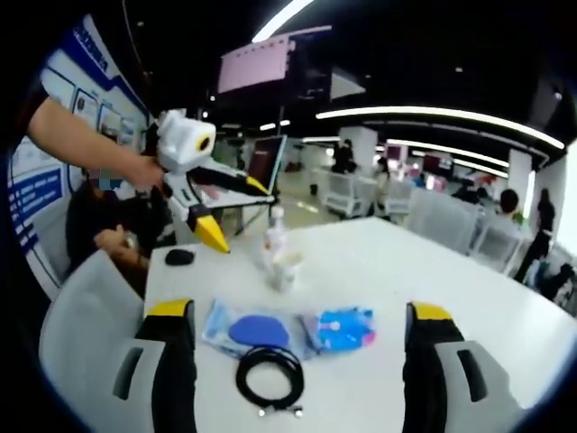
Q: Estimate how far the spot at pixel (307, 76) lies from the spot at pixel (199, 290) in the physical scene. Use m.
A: About 0.734 m apart.
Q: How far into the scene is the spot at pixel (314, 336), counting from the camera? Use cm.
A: Roughly 27.5 cm.
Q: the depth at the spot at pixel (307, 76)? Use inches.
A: I'd say 20.8 in.
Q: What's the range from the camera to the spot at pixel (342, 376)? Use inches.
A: Depth: 8.9 in.
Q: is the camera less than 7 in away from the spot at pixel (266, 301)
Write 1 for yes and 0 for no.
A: 0
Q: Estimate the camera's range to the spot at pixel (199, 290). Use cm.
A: It's about 39.6 cm away.
